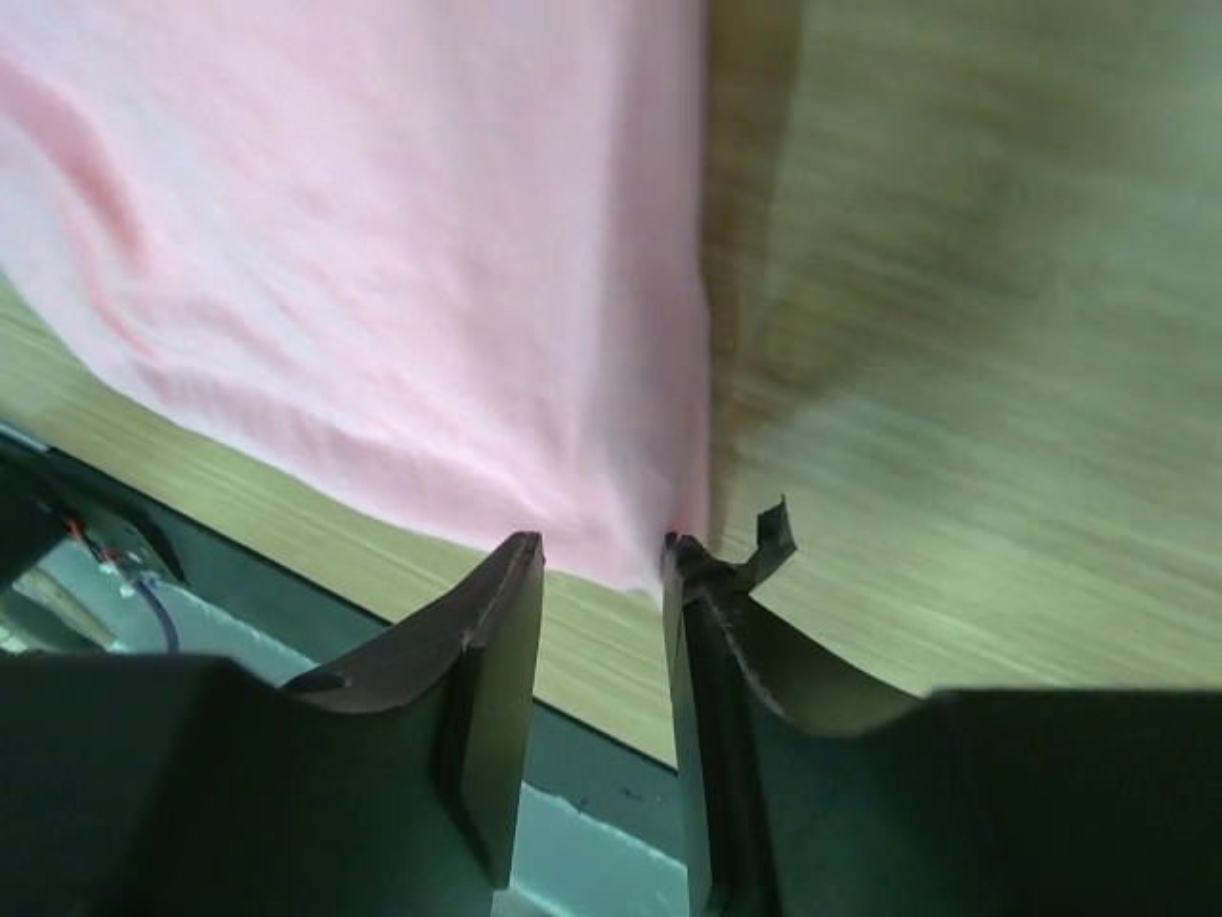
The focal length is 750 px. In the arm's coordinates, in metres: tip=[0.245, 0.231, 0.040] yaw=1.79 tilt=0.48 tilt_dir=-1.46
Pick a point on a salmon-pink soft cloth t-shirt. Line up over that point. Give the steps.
Salmon-pink soft cloth t-shirt: pixel (375, 239)
Where the gripper would land: (629, 502)
Offset right in the picture ≈ -0.057 m
Offset up in the picture ≈ 0.046 m
Picture right, in the arm's axes = (cos(yaw), sin(yaw)) = (cos(1.79), sin(1.79)) = (-0.217, 0.976)
Picture up, in the arm's axes = (-sin(yaw), cos(yaw)) = (-0.976, -0.217)
Move = offset right · picture right + offset up · picture up = -0.057 · (-0.217, 0.976) + 0.046 · (-0.976, -0.217) = (-0.033, -0.066) m
Target = tip + move = (0.245, 0.231) + (-0.033, -0.066) = (0.212, 0.165) m
Length of the move = √((-0.033)² + (-0.066)²) = 0.074 m
Lined up before the move (within 0.02 m)? 0.074 ≥ 0.02, so no
